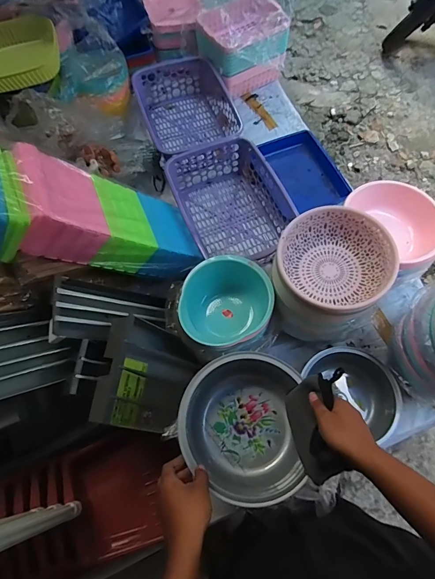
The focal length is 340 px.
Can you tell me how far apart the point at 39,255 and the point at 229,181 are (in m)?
0.707

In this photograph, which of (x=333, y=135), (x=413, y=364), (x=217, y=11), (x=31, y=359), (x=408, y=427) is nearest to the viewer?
(x=31, y=359)

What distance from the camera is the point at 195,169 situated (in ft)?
3.849

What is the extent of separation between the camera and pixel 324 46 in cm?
207.6

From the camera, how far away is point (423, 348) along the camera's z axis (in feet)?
2.403

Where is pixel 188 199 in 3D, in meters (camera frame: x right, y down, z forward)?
(-0.101, -0.314, 1.187)

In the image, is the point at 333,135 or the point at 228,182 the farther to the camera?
the point at 333,135

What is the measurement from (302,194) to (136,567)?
1403 mm

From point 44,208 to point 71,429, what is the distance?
20.53 inches

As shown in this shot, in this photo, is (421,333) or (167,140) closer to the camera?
(421,333)

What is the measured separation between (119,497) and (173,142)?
116.2 cm

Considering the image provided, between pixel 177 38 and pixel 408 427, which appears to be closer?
pixel 408 427

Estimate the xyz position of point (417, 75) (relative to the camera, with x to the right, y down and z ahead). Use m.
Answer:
(1.154, -1.236, 1.969)

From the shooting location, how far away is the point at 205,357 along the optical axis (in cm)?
82.0

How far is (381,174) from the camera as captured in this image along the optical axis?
174.1cm

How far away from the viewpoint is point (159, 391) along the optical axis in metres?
0.811

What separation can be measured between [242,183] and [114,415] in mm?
857

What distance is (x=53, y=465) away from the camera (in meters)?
0.791

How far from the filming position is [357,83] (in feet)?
6.347

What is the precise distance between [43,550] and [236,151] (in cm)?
121.4

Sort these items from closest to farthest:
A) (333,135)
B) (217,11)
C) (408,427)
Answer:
(408,427) < (217,11) < (333,135)

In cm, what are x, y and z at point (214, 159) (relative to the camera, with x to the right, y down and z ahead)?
(-1.1, -44.9, 117.9)

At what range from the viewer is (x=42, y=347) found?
744 millimetres
